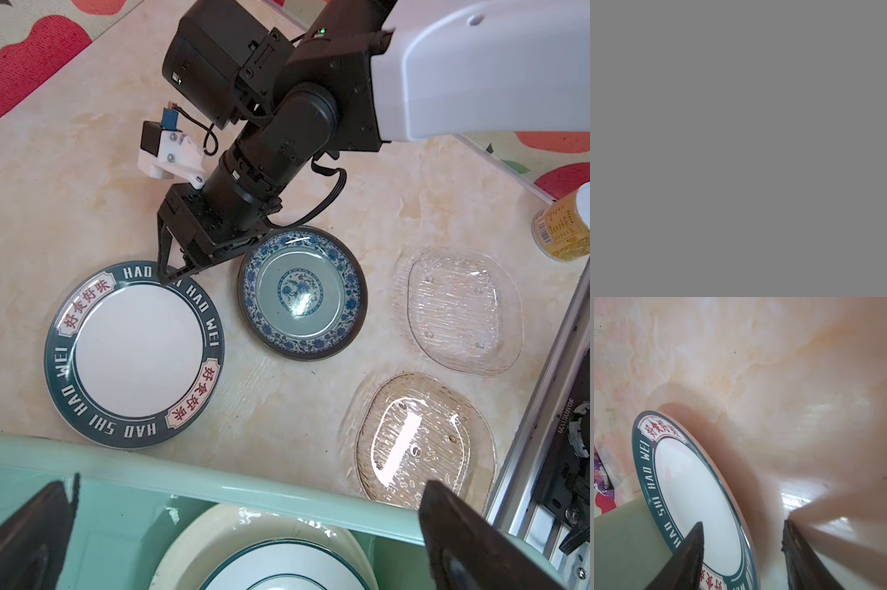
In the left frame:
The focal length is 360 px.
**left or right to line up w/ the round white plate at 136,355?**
It's left for the round white plate at 136,355.

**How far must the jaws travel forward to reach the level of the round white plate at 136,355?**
About 25.2 cm.

